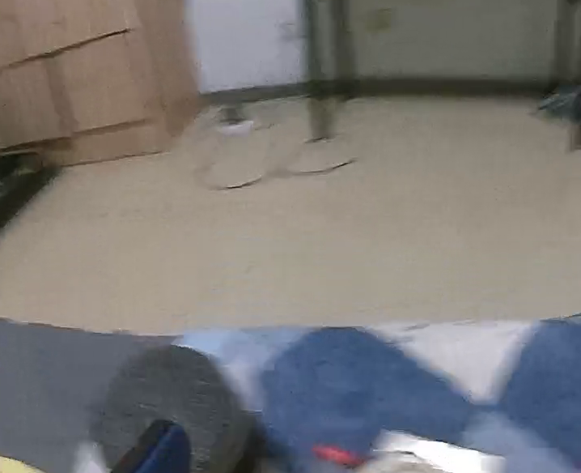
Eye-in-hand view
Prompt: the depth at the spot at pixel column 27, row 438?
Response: 27.9 cm

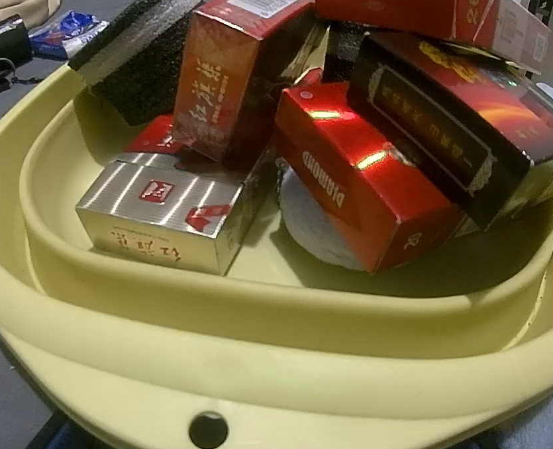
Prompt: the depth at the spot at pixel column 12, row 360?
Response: 10.8 cm

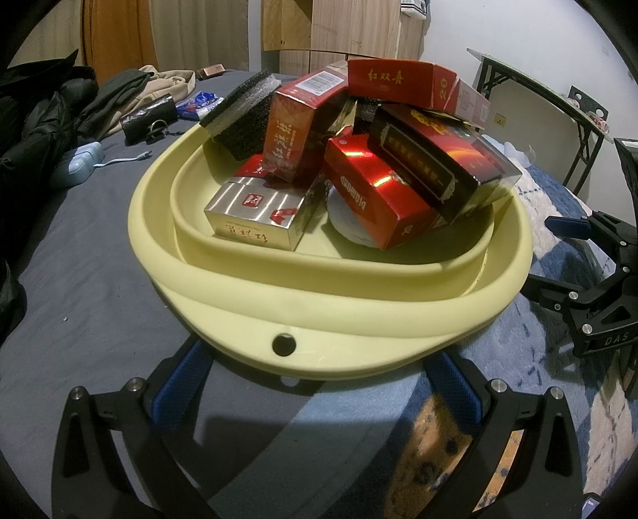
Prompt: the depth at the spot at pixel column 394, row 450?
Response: 7.5 cm

